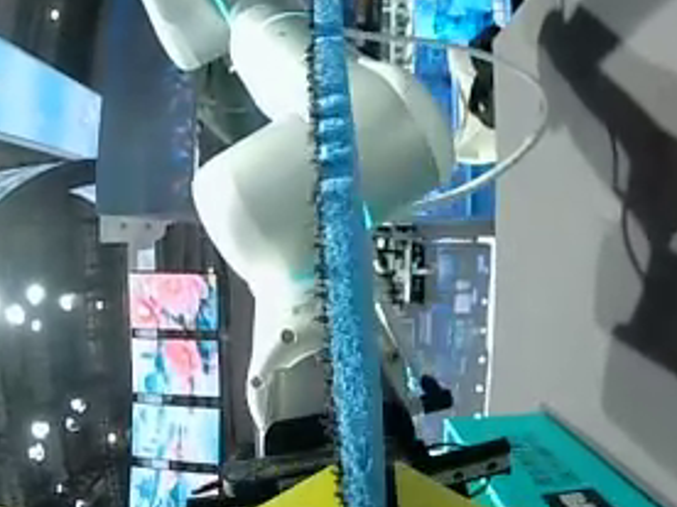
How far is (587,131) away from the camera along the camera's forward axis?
1.752ft

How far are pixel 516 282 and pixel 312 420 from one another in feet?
2.076

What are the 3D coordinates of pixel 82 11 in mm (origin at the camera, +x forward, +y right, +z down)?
(5133, -3092, -2864)

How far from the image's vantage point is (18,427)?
4756 millimetres

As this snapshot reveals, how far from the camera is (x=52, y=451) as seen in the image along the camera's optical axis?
5.218 meters

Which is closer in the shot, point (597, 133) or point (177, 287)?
point (597, 133)

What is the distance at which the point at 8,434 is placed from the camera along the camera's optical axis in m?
4.596

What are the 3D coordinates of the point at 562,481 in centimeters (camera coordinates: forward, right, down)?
(42.8, 21.0, 21.8)

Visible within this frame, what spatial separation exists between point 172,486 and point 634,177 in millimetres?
6892

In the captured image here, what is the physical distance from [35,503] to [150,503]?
65.90 inches

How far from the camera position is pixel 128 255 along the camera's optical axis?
6368mm

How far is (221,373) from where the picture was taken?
247.62 inches

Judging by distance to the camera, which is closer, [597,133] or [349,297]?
[349,297]

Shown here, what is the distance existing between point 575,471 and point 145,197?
2357 mm

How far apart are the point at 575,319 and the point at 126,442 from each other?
6.852 m

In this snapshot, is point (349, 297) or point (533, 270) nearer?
point (349, 297)

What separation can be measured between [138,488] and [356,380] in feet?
23.768

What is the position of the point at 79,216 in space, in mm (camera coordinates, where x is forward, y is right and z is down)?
(5761, -3156, -470)

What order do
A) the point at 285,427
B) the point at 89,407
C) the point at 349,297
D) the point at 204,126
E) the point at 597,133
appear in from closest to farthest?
1. the point at 349,297
2. the point at 285,427
3. the point at 597,133
4. the point at 204,126
5. the point at 89,407

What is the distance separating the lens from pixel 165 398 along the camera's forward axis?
20.489ft

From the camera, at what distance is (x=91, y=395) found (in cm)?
597.1

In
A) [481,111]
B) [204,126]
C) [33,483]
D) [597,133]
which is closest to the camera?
[597,133]

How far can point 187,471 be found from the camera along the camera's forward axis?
6.136 m
